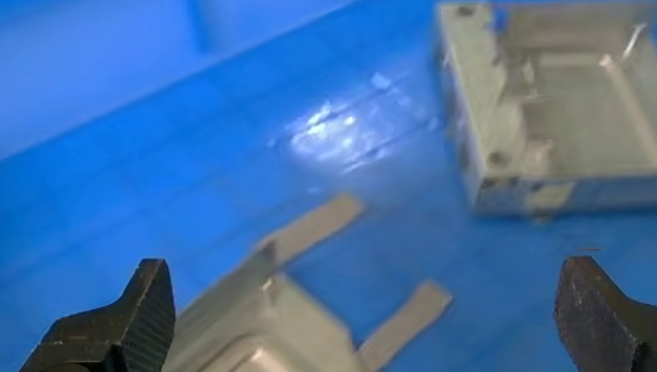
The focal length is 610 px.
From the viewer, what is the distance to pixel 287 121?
0.354 meters

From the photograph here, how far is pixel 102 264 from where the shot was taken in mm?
294

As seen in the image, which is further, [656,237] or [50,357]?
[656,237]

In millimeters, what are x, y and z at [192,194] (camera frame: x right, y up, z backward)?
(-72, -5, -321)

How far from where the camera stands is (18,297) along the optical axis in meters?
0.283

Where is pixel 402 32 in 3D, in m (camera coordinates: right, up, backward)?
(0.048, 0.099, -0.405)

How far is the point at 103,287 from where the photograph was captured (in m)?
0.286

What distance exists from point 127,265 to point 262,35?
0.178 meters

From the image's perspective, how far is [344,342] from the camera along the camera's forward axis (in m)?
0.265

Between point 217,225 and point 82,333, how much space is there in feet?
0.621

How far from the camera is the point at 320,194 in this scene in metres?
0.320

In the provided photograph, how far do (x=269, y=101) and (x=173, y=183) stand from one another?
0.260 ft

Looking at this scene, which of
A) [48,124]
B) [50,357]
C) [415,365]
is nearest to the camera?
[50,357]

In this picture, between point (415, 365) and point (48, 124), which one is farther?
point (48, 124)

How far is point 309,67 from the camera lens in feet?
1.261

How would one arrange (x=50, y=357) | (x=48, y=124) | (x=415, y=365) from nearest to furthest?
(x=50, y=357) < (x=415, y=365) < (x=48, y=124)

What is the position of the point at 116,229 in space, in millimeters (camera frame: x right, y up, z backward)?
(-109, -22, -308)

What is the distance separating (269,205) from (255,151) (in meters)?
0.039

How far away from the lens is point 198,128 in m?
0.352

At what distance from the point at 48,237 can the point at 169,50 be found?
0.424 feet

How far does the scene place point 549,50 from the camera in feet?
1.261

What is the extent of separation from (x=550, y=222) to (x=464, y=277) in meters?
0.058

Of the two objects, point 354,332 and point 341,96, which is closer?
point 354,332
